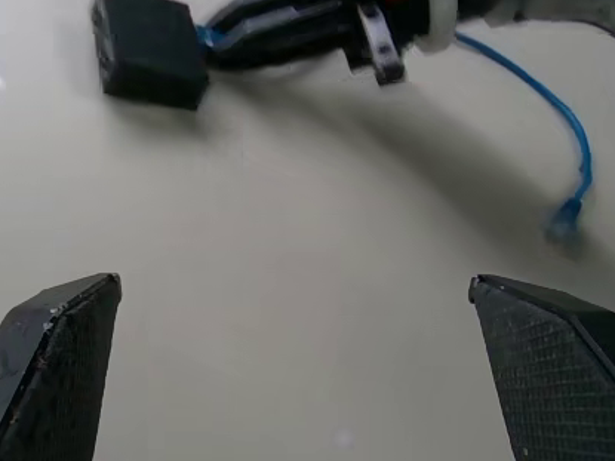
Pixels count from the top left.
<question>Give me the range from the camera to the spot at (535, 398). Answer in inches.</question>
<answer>3.3 in</answer>
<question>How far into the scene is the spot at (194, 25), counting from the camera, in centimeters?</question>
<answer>28.2 cm</answer>
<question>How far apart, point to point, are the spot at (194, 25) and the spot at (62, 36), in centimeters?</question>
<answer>6.3 cm</answer>
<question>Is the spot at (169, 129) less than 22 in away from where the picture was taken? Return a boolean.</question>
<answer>true</answer>
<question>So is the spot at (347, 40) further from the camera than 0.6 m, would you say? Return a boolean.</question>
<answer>false</answer>
